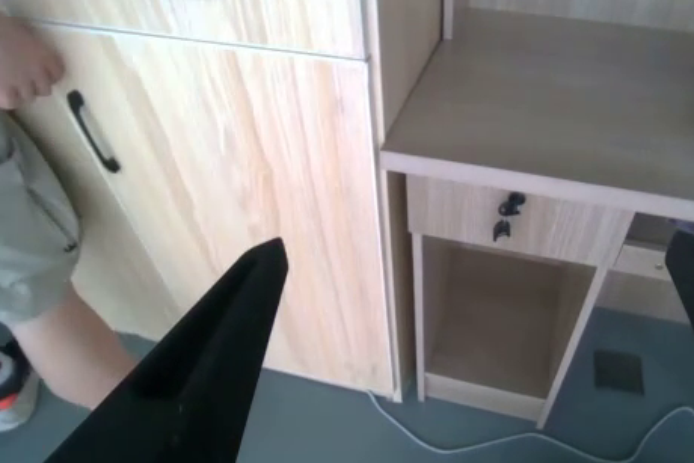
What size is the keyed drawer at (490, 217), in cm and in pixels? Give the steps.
Actual size ≈ 27.2 cm
Edge pixels: (409, 204), (622, 240)
Size in pixels = √((622 - 409)² + (240 - 204)²) = 216 px
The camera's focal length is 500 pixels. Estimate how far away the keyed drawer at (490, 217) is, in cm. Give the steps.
Distance from the camera = focal length · actual size / size in pixels = 500 · 27.2 / 216 = 63.0 cm
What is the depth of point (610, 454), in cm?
100.8
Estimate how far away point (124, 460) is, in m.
0.07
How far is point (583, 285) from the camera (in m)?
0.76
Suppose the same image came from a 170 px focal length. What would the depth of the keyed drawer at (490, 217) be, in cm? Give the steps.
Distance from the camera = focal length · actual size / size in pixels = 170 · 27.2 / 216 = 21.4 cm
